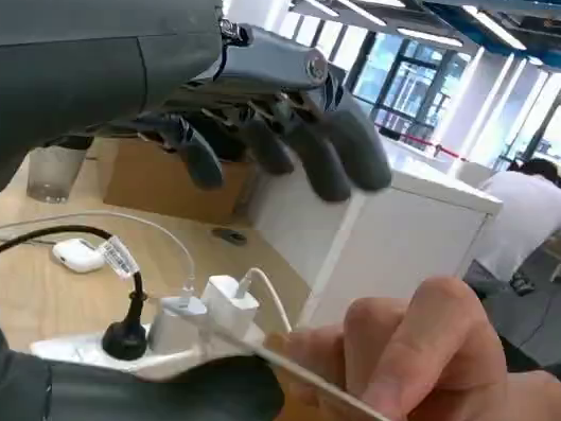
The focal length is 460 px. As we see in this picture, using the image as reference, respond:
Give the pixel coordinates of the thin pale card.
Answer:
(340, 396)

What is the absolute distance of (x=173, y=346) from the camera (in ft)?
1.320

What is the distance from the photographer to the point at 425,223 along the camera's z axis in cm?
45.0

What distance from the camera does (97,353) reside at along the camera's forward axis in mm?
377

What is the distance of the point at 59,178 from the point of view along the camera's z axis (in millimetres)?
667

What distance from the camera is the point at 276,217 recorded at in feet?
2.649

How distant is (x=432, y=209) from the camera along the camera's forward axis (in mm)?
447

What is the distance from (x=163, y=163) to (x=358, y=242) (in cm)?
42.2

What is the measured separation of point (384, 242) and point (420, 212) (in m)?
0.047

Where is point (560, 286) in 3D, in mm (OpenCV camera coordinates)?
(1355, 370, 2167)

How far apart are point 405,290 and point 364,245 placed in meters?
0.088

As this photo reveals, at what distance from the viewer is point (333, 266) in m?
0.423

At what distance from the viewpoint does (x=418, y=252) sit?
0.464 meters

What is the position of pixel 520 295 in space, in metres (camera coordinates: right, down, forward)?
(1.207, 0.427, 2.264)

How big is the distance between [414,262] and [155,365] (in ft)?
0.875
